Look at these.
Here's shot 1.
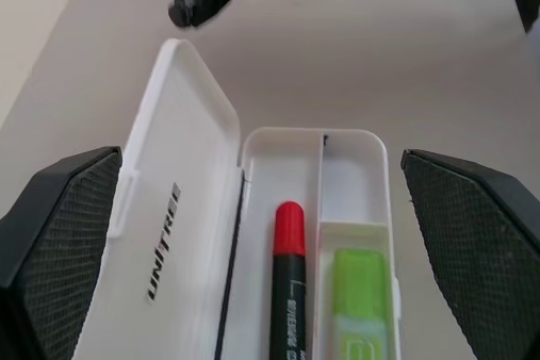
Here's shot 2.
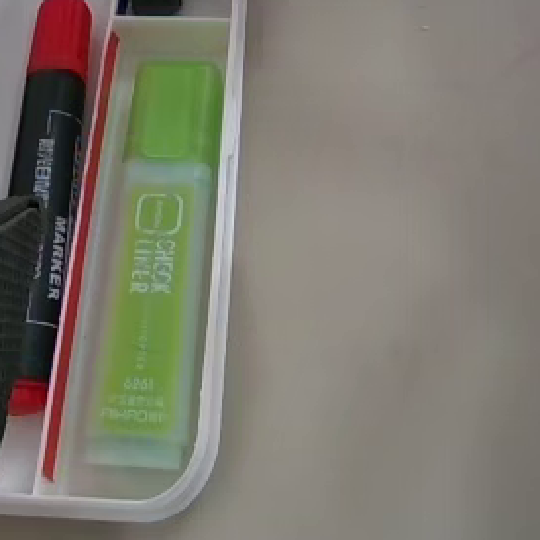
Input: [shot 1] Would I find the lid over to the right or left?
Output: Right.
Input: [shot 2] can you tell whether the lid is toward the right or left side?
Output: Left.
